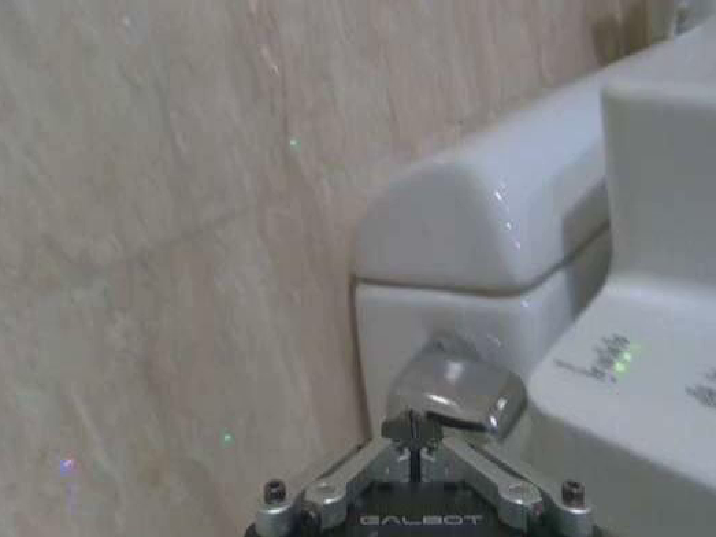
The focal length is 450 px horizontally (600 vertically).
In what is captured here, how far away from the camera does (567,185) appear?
0.991ft

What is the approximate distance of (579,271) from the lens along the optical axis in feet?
1.00

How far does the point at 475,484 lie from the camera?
13.5cm

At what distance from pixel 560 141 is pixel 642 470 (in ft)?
0.65

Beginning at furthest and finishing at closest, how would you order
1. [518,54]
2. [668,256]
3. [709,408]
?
[518,54], [668,256], [709,408]

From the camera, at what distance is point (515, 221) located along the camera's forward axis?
27.7 cm

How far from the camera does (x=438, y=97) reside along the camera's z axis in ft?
1.50

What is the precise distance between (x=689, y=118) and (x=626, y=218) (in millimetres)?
50

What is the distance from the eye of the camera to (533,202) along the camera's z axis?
28.4cm

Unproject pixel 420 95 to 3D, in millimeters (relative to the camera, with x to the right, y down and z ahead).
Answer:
(62, -128, 443)

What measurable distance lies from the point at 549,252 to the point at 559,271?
0.02 meters

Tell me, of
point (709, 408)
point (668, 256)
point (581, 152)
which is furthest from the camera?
point (581, 152)

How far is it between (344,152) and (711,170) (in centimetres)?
26.5

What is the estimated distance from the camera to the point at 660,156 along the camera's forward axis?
0.741 feet

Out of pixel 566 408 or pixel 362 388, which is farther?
pixel 362 388

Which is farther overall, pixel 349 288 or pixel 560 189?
pixel 349 288

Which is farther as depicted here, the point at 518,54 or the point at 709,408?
the point at 518,54

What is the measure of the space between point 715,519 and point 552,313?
14.4 centimetres

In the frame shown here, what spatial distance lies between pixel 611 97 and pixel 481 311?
0.404 feet

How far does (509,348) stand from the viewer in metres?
0.28

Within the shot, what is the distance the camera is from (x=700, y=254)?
0.732 ft

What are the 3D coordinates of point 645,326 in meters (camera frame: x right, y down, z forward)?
(0.155, 0.024, 0.227)

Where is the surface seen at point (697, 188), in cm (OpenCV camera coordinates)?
(17.7, -3.2, 21.8)
